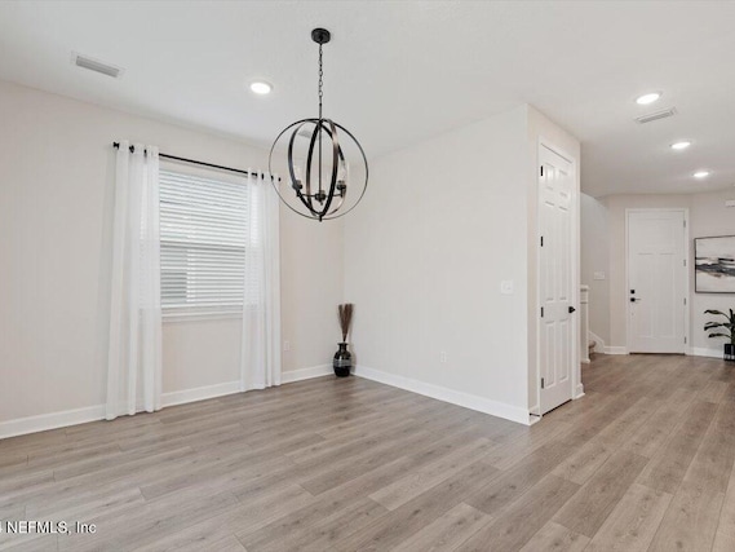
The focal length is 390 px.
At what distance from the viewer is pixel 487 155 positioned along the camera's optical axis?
3725 mm

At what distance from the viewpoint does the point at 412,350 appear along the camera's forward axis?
447cm

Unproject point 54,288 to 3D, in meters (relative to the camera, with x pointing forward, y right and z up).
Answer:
(3.28, -2.67, -0.11)

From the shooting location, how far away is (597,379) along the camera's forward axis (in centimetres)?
496

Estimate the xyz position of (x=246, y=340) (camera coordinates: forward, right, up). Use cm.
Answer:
(436, -137, -73)

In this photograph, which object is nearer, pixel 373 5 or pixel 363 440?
pixel 373 5

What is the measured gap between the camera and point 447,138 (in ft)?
13.4

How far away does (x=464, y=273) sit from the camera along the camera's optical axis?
3942 millimetres

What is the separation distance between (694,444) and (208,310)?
4.49 metres

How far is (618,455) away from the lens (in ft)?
9.09

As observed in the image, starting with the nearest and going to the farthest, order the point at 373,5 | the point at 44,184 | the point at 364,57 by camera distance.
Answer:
the point at 373,5 → the point at 364,57 → the point at 44,184

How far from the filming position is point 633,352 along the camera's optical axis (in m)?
6.73

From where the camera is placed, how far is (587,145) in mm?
4450

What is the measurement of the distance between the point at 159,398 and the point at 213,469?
154 centimetres

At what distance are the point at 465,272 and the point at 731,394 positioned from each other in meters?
3.27

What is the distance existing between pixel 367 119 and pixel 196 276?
240cm

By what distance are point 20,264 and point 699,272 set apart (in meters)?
9.11

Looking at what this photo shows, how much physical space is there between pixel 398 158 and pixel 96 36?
9.98ft

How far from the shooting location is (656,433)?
317cm

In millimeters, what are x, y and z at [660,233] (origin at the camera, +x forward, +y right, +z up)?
(6784, 5148, 750)

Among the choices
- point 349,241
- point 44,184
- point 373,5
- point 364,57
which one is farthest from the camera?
point 349,241

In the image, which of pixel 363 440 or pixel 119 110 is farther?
pixel 119 110

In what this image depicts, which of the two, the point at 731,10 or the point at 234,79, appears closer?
the point at 731,10
